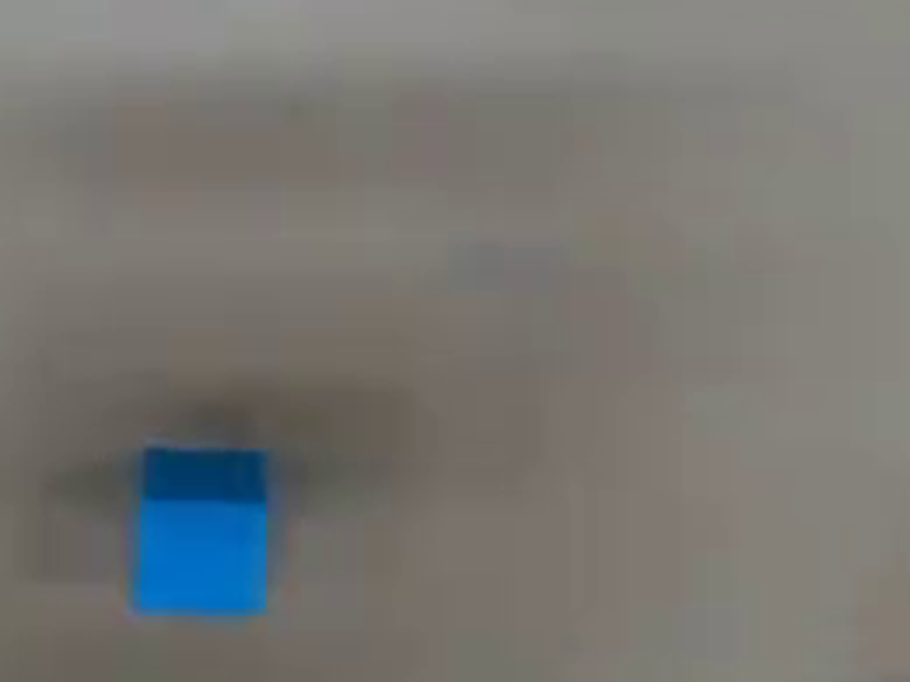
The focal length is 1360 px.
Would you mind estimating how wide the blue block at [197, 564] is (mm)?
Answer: I'd say 35 mm.
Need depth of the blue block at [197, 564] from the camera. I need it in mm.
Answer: Its depth is about 372 mm.
